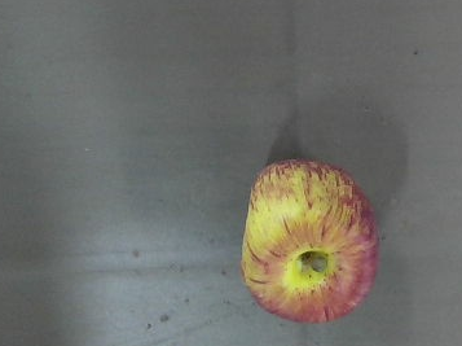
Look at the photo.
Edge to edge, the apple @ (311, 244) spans 6 cm.
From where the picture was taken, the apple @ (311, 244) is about 25 cm away.
